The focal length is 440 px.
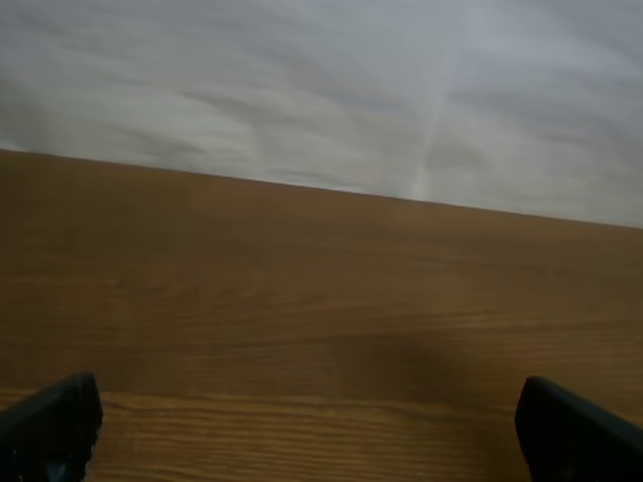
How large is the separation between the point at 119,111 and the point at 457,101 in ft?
1.52

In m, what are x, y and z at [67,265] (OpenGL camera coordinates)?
(-0.233, -0.023, -0.387)

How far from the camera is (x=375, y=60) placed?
22.75 inches

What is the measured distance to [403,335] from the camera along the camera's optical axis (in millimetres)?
395

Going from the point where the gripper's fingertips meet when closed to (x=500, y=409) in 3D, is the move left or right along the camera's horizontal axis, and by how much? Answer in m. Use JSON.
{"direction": "right", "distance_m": 0.142}

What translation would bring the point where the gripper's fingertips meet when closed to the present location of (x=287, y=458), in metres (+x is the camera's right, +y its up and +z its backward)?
(-0.017, -0.100, -0.172)

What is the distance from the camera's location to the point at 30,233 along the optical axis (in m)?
0.42

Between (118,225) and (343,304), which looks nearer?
(343,304)

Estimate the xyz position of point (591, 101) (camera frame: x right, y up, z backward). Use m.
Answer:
(0.391, 0.203, -0.642)

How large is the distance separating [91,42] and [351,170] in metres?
0.38

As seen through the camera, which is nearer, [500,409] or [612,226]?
[500,409]

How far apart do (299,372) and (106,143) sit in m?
0.45

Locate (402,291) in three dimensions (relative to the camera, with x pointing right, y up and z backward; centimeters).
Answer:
(8.4, -5.2, -45.6)

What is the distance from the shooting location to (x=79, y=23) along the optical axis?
0.51m

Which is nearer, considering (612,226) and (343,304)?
(343,304)

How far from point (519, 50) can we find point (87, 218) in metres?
0.59

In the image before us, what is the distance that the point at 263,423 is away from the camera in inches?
11.29

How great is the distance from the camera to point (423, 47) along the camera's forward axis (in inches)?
22.71

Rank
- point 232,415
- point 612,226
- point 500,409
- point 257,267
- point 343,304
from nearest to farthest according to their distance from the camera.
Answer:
1. point 232,415
2. point 500,409
3. point 343,304
4. point 257,267
5. point 612,226

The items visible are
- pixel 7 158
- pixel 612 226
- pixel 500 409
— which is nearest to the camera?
pixel 500 409

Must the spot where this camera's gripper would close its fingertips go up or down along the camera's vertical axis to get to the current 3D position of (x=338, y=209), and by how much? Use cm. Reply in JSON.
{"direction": "up", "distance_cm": 7.9}

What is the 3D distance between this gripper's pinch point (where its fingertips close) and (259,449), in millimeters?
201

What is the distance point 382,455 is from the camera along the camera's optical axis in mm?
284

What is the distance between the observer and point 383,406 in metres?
0.32

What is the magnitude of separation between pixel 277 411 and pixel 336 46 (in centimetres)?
45.8

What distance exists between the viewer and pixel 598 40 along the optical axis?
0.60 m

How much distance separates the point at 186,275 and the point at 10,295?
144 mm
